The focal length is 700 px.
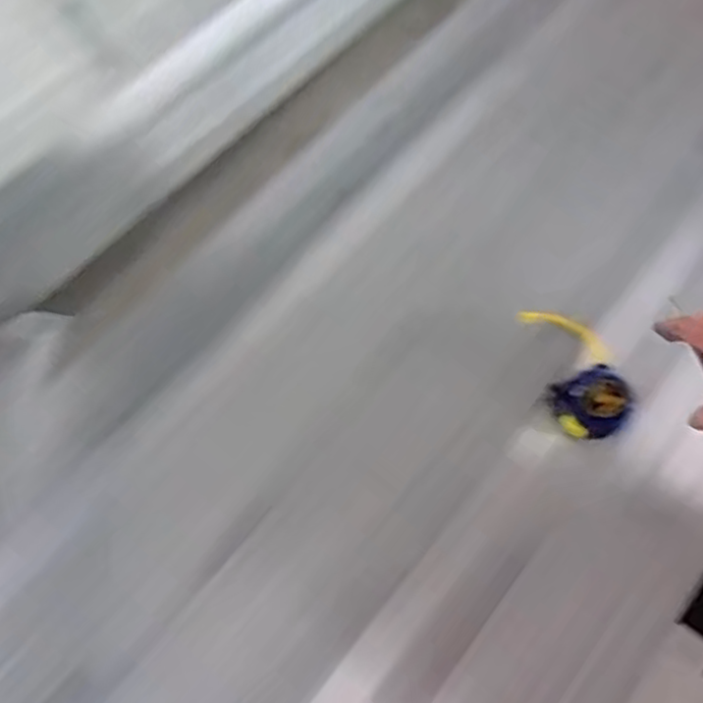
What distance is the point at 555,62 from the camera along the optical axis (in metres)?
0.866

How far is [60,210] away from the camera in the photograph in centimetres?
133.8

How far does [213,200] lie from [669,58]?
88.2 cm

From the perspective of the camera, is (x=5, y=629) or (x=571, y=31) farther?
(x=571, y=31)

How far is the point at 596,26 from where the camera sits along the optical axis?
2.727ft

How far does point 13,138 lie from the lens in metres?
1.250

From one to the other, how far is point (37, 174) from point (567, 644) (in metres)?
1.175

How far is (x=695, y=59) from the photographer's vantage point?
0.814 m

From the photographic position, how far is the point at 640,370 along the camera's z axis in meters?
1.010

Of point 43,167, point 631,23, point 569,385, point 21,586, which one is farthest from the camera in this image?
point 43,167

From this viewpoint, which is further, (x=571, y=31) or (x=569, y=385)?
(x=571, y=31)

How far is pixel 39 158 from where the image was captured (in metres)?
1.285

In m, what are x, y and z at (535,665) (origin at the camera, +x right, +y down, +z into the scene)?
(0.231, 0.393, 0.878)

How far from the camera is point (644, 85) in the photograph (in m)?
0.857

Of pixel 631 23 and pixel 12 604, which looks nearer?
pixel 12 604

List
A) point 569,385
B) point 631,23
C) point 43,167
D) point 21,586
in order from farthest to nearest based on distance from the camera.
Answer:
1. point 43,167
2. point 631,23
3. point 21,586
4. point 569,385

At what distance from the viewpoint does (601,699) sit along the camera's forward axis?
0.851 metres

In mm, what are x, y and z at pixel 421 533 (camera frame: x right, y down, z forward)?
(94, 245, 942)

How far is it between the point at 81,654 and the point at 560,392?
54.8 centimetres

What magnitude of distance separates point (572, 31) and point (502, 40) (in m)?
0.086

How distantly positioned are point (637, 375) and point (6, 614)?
847mm

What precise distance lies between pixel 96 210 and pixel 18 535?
812 millimetres

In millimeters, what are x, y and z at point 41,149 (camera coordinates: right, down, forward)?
(-567, -369, 1281)
